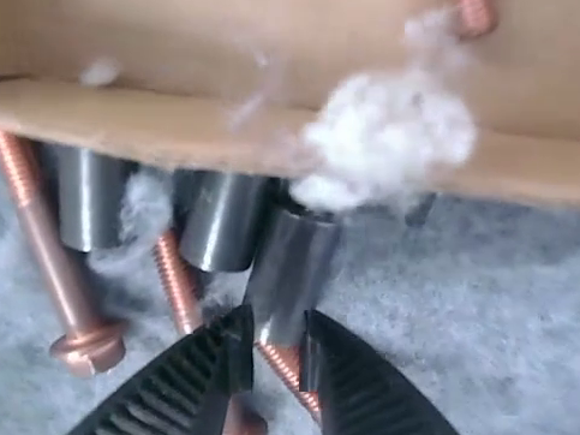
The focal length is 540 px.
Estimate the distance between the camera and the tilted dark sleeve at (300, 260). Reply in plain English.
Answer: That's 133 mm.
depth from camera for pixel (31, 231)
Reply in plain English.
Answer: Around 141 mm.
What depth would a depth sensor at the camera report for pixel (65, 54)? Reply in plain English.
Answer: I'd say 132 mm.
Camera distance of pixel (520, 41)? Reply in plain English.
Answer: 122 mm from the camera.
